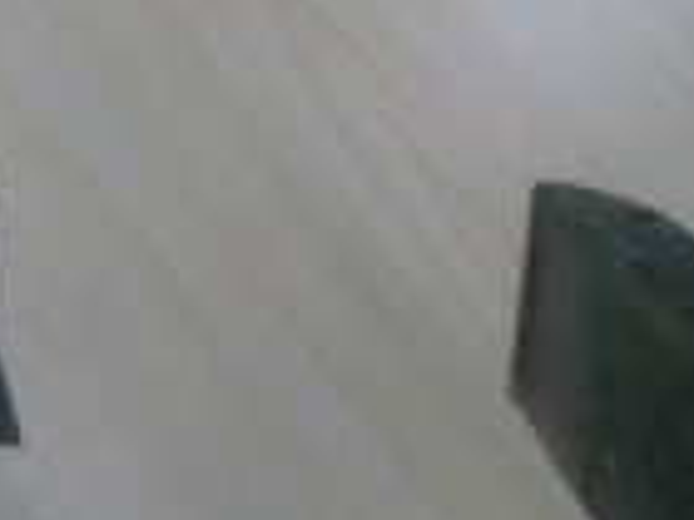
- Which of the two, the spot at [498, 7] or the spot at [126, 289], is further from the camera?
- The spot at [498, 7].
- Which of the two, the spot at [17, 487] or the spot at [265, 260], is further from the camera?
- The spot at [265, 260].
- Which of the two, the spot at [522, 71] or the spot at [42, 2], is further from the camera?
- The spot at [522, 71].
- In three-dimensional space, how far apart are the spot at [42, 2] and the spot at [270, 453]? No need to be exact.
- 96 millimeters.
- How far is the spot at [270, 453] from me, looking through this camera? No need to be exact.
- 189 millimeters.
